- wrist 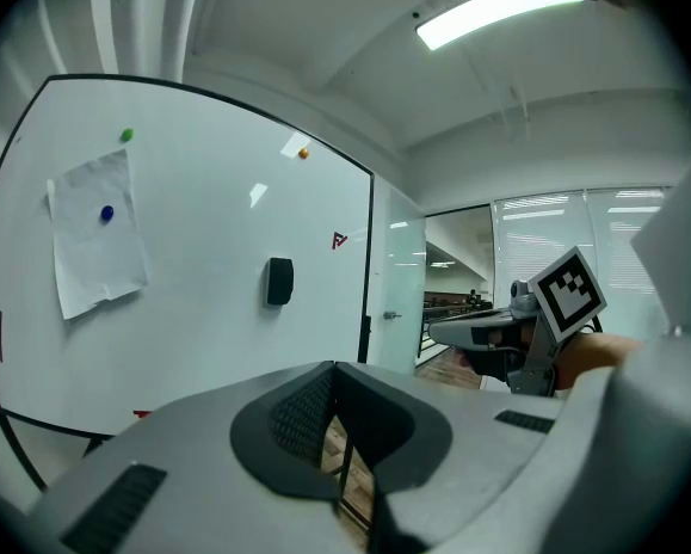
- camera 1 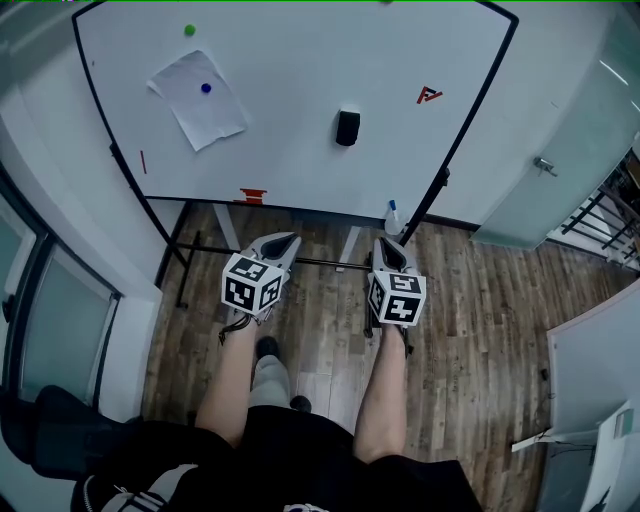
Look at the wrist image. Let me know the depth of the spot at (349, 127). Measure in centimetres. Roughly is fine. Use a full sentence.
The distance between the lens and the spot at (349, 127) is 177 cm.

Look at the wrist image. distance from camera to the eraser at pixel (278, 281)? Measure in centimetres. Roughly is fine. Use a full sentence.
The estimated depth of the eraser at pixel (278, 281) from the camera is 41 cm.

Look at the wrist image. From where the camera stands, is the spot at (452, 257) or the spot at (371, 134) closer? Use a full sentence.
For the spot at (452, 257) versus the spot at (371, 134), closer to the camera is the spot at (371, 134).

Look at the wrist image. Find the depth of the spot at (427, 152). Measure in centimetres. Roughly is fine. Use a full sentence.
Relative to the camera, the spot at (427, 152) sits at a depth of 237 cm.

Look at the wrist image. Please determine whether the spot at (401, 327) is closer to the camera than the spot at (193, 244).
Nope.

